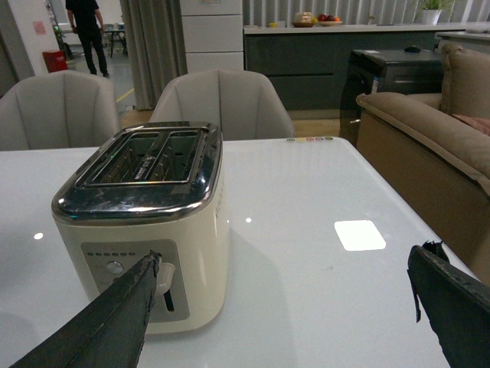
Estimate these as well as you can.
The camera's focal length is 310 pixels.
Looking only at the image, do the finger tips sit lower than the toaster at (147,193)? yes
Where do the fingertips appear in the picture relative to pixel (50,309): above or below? above
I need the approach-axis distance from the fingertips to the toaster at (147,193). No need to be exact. approximately 16 centimetres
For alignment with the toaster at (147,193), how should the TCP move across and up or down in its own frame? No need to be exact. left by 10 centimetres and down by 7 centimetres
